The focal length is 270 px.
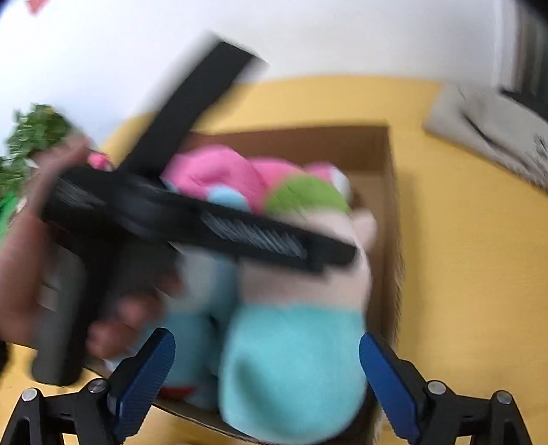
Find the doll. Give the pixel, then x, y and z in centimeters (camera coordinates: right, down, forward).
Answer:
(299, 347), at (1.5, 6.9, 13.5)

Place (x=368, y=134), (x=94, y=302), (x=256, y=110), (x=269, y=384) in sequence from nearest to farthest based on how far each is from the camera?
1. (x=94, y=302)
2. (x=269, y=384)
3. (x=368, y=134)
4. (x=256, y=110)

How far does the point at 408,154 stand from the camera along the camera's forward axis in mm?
390

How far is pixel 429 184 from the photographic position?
338 millimetres

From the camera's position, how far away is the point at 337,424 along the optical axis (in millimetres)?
117

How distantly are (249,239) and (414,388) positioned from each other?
3.24 inches

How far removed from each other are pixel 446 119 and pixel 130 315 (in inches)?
21.33

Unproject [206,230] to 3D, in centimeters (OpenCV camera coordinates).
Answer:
(-2.5, 0.3, 9.4)

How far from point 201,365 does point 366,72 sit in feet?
2.63

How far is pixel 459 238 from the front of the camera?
272mm

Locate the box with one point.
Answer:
(390, 218)

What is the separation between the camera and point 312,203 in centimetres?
18.4

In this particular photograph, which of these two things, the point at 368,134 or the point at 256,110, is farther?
the point at 256,110

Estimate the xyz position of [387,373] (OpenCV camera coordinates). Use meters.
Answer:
(0.044, 0.056, 0.083)

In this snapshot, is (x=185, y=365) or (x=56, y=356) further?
(x=185, y=365)

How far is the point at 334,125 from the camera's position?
33.1 centimetres

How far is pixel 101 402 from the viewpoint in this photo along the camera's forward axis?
0.186 ft

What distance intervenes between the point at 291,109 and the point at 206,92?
1.656 ft

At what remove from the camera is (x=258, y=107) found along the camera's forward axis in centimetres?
60.8
